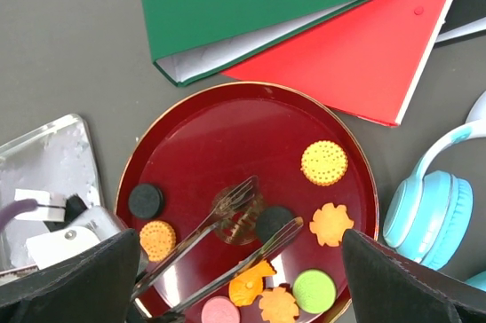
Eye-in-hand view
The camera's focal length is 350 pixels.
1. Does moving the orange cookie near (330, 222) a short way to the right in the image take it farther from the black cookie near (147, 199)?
yes
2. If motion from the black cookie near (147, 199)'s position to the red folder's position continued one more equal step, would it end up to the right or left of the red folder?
right
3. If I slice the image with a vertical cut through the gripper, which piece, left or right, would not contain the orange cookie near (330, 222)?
left
